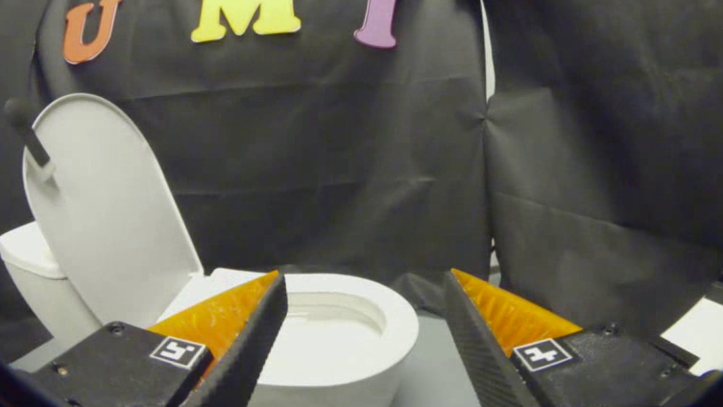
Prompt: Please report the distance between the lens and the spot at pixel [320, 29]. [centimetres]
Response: 86.5

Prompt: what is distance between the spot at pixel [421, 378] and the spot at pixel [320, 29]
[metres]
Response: 1.298

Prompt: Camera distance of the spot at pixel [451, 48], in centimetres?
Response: 87.7

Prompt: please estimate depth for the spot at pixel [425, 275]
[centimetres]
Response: 118.2

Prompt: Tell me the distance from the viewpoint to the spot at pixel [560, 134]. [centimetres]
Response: 63.6

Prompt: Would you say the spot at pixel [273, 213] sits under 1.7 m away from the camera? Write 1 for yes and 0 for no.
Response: 1

